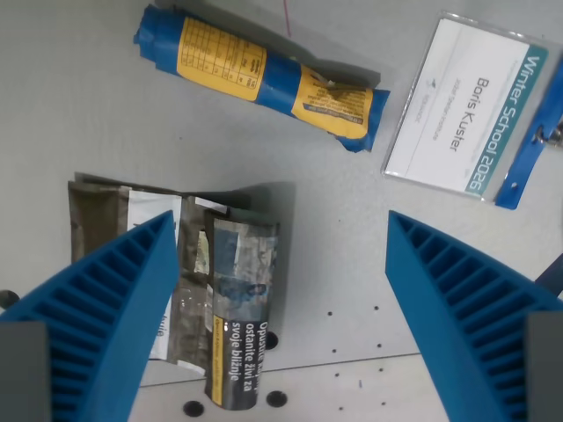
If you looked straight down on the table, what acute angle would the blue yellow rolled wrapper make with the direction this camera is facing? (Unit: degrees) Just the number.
68
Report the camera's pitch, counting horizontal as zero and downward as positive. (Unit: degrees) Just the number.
66
